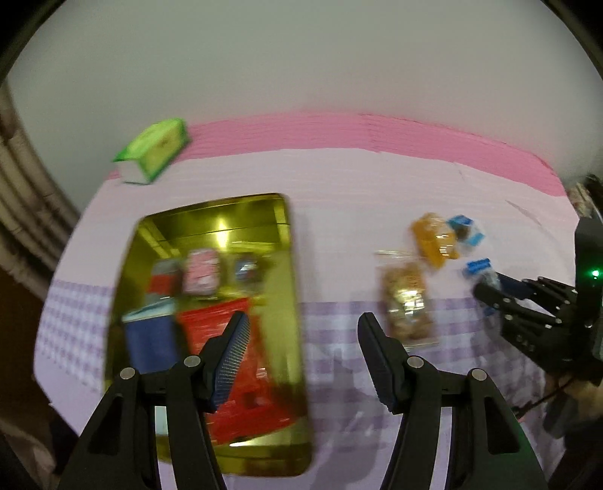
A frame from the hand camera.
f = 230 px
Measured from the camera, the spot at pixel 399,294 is 7.4 inches away.
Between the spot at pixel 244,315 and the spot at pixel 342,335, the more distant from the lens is the spot at pixel 342,335.
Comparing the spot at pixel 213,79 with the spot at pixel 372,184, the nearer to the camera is the spot at pixel 372,184.
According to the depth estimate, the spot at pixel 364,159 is 12.5 inches from the camera.
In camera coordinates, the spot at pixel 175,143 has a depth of 13.7 inches.
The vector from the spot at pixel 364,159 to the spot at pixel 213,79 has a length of 13.4 inches.
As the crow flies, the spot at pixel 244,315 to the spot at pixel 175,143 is 15.6 inches.
